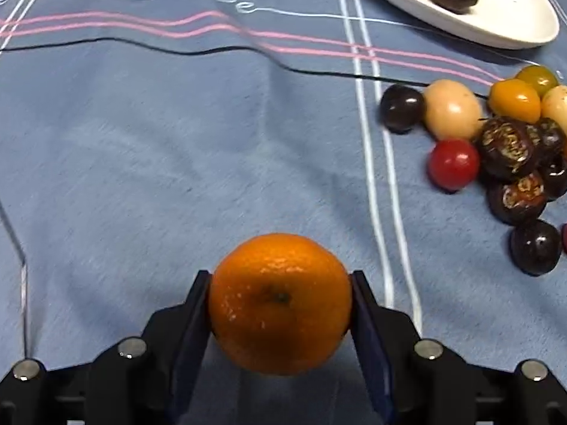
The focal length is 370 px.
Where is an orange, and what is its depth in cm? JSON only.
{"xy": [280, 295], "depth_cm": 9.6}
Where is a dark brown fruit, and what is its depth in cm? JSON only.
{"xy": [517, 203], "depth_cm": 18.6}
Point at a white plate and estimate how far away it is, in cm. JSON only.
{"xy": [513, 14], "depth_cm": 31.7}
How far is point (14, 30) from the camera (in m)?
0.239
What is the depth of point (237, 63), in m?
0.231
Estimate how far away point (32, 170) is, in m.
0.184
